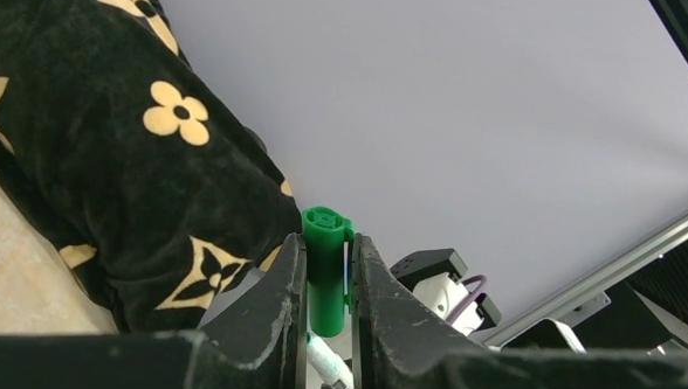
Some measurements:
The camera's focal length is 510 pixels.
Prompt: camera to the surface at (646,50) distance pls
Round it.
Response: About 82 cm.

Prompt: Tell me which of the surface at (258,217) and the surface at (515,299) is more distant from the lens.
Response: That's the surface at (515,299).

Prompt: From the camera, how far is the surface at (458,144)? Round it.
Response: I'd estimate 87 cm.

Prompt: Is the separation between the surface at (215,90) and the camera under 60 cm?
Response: no

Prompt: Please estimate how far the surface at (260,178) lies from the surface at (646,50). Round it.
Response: Best guess: 66 cm.

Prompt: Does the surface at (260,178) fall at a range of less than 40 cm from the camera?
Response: no

